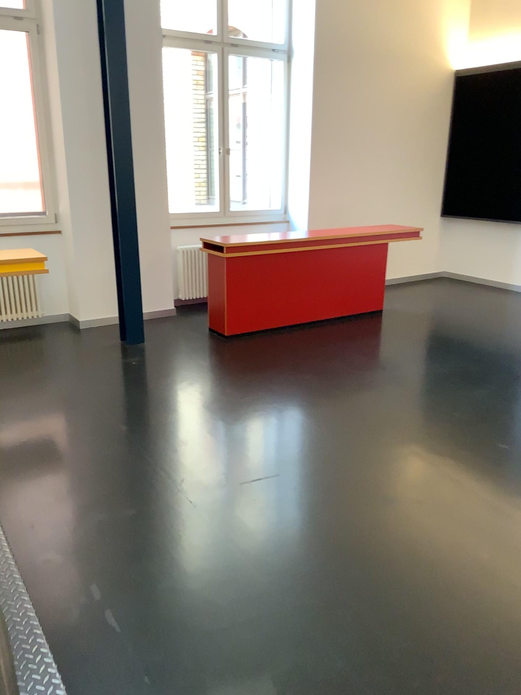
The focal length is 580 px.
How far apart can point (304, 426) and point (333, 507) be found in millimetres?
897

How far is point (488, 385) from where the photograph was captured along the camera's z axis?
14.0ft

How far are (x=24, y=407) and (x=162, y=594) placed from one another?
6.88ft

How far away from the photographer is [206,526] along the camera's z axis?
2584mm

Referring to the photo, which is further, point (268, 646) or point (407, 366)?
point (407, 366)

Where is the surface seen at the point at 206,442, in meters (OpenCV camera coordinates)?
(-0.31, 0.60, 3.37)

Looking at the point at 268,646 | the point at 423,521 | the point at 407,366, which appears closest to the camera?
the point at 268,646

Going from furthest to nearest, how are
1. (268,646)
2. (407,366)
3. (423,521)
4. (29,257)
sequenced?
(407,366)
(29,257)
(423,521)
(268,646)

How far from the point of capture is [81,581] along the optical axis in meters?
2.22

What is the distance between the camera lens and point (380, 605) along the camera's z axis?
2.13 m

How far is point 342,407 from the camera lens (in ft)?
12.7

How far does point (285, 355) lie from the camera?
192 inches

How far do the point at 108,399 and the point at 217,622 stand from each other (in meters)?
2.18

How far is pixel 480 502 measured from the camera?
2.79 metres

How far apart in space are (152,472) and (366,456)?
118cm

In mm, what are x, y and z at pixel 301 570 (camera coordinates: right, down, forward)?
(168, 924, 2316)

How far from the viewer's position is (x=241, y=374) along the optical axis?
445cm

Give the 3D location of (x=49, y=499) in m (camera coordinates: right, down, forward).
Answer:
(-1.01, 0.76, 2.76)

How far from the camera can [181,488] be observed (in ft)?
9.46

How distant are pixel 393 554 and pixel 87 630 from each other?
124cm

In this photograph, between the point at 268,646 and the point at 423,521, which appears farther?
the point at 423,521

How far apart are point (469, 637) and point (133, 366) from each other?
320 cm
